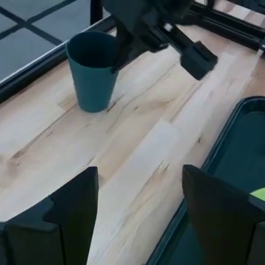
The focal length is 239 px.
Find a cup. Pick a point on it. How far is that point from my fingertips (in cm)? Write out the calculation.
Where the fingertips would meet: pixel (139, 176), depth: about 11.0 cm
Cup: pixel (94, 70), depth: about 32.0 cm
Forward = object depth - fingertip depth = 32.0 - 11.0 = 21.0 cm
Right of the fingertips: about -4.2 cm
Down from the fingertips: about -10.5 cm
Total distance = sqrt(forward^2 + right^2 + down^2) = sqrt(21.0^2 + (-4.2)^2 + (-10.5)^2) = 23.9 cm
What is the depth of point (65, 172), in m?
0.339
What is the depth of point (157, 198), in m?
0.328
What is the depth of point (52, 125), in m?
0.385
